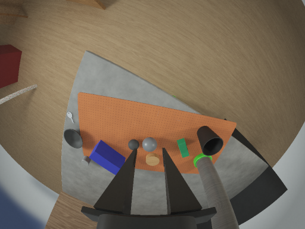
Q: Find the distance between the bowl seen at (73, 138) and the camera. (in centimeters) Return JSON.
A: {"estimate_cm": 46.2}
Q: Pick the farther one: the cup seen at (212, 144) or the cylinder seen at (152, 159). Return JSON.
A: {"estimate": "cylinder"}
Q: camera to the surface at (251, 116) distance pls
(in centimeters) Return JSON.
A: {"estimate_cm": 148.3}
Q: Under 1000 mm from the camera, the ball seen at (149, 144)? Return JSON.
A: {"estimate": true}
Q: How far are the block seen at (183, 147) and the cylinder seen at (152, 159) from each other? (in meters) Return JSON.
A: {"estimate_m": 0.136}
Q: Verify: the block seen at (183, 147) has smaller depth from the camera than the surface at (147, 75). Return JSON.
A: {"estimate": true}
